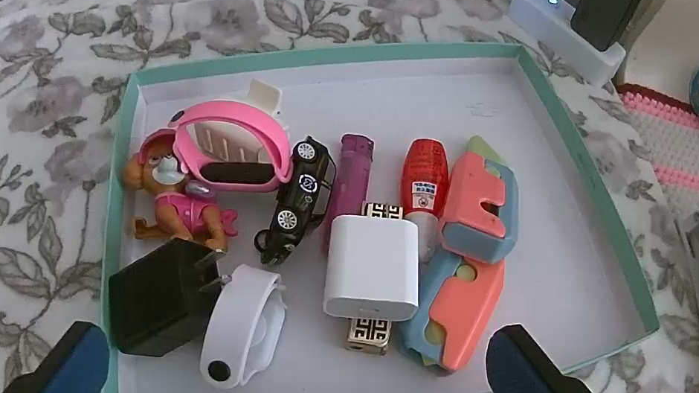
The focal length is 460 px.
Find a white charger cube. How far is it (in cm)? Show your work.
Pixel: (374, 253)
Endpoints: (369, 318), (376, 218)
Apparent size = √((376 − 369)² + (318 − 218)²) = 100 px
True size ≈ 4.6 cm
Depth = focal length × true size / apparent size = 460 × 4.6 / 100 = 21.2 cm
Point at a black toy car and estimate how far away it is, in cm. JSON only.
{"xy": [295, 213], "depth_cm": 22.8}
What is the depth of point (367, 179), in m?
0.27
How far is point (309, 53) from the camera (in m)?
0.30
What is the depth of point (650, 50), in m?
0.32
